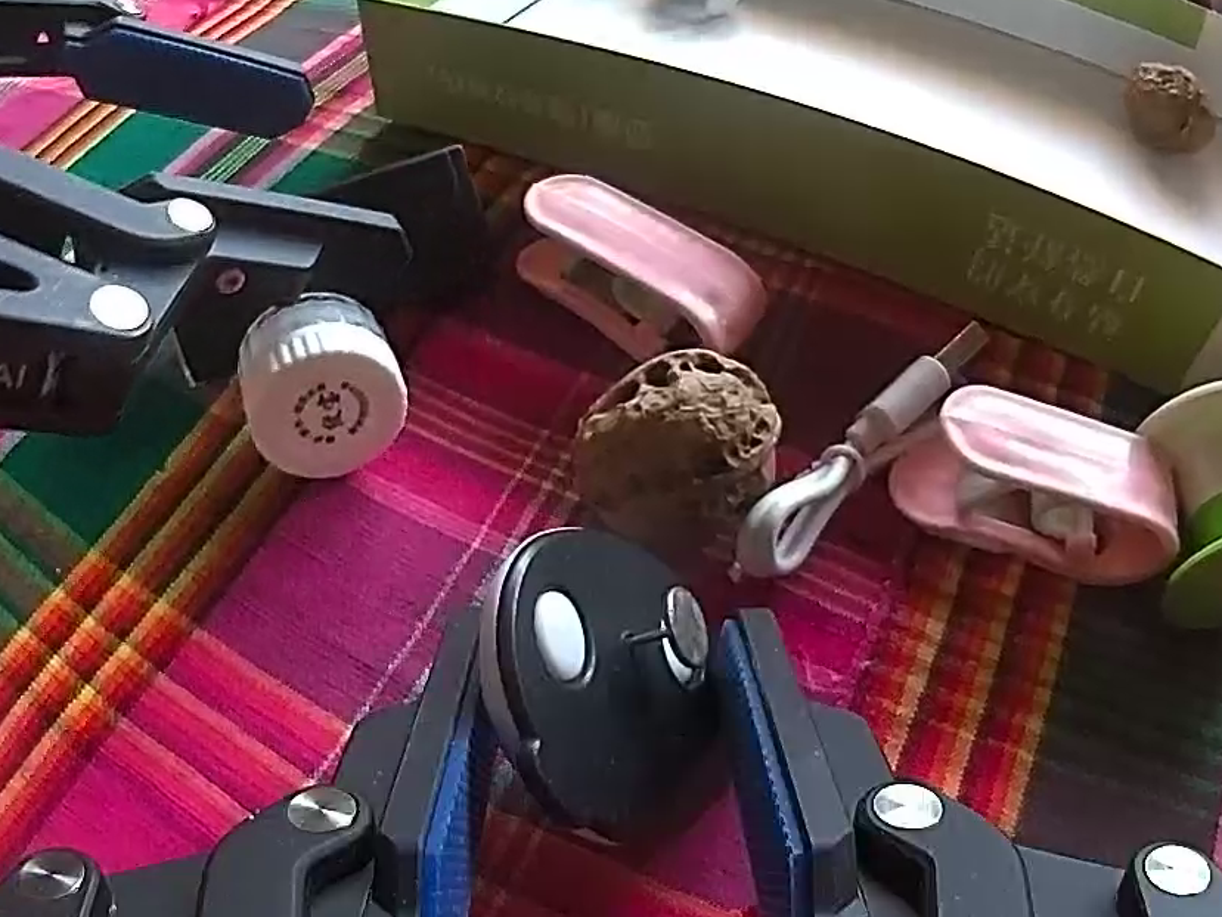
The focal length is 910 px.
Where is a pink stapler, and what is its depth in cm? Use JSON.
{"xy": [636, 273], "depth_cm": 15.6}
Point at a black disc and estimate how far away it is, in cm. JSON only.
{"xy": [611, 746], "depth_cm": 9.9}
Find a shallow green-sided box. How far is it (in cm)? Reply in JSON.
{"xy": [906, 99], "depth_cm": 23.2}
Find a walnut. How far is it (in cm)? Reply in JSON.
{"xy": [678, 439], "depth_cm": 13.0}
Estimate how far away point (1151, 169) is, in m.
0.21
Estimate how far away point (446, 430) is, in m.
0.16
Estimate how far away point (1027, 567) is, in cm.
14.1
